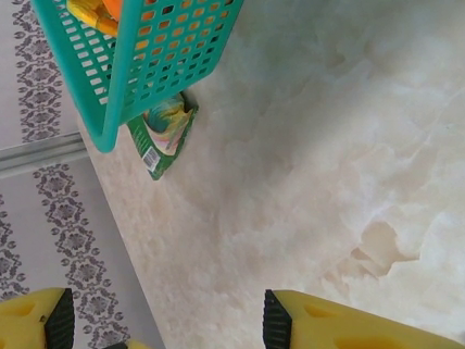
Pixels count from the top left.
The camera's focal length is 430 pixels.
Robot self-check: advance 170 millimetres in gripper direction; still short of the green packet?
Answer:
Yes.
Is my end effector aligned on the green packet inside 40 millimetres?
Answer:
No.
